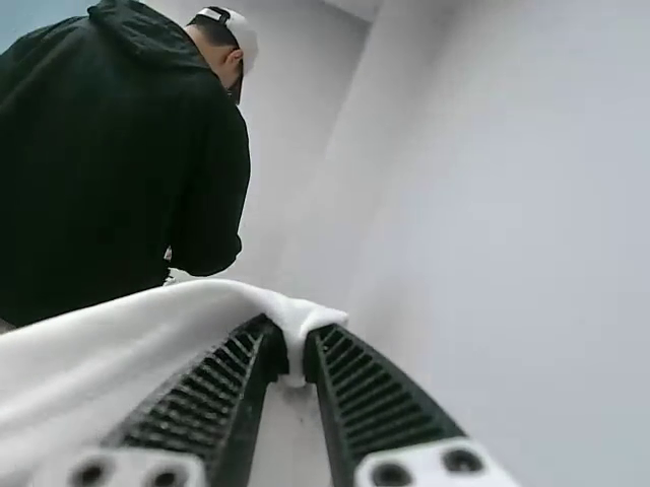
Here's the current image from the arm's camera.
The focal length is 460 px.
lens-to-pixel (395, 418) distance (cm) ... 8.7
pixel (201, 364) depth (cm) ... 10.0
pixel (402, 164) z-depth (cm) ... 90.7
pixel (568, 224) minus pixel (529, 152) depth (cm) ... -9.4
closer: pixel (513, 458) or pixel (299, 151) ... pixel (513, 458)
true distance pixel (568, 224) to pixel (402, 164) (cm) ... 42.6
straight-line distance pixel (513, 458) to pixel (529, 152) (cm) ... 37.4
